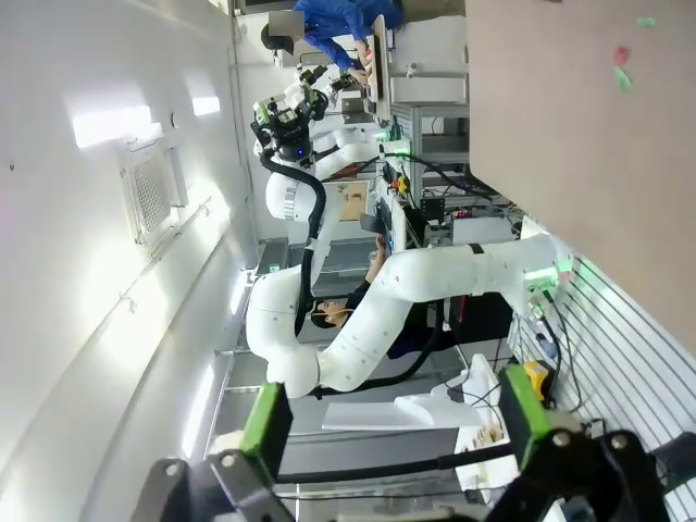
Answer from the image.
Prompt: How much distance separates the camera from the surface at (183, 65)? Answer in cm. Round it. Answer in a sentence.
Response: The surface at (183, 65) lies at roughly 300 centimeters from the camera.

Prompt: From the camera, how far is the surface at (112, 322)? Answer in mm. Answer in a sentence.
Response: From the lens, the surface at (112, 322) is about 2125 millimeters away.

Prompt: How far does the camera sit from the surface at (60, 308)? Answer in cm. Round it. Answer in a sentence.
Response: The distance from the camera to the surface at (60, 308) is 164 centimeters.

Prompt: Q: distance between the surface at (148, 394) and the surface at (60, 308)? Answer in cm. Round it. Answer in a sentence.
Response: The vector from the surface at (148, 394) to the surface at (60, 308) has a length of 105 centimeters.

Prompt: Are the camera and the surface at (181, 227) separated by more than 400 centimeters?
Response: no

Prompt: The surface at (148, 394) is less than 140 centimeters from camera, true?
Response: no

